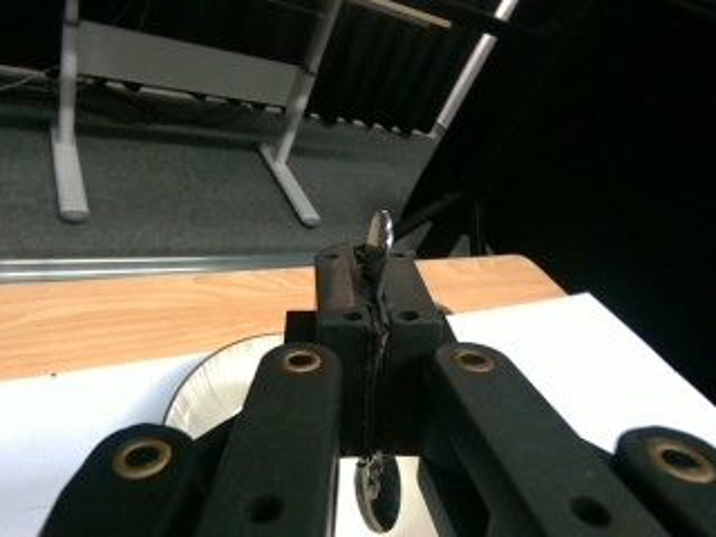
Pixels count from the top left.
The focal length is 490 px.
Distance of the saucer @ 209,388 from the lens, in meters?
about 0.278 m
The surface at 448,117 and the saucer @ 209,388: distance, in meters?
about 2.787 m
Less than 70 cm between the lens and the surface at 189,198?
no
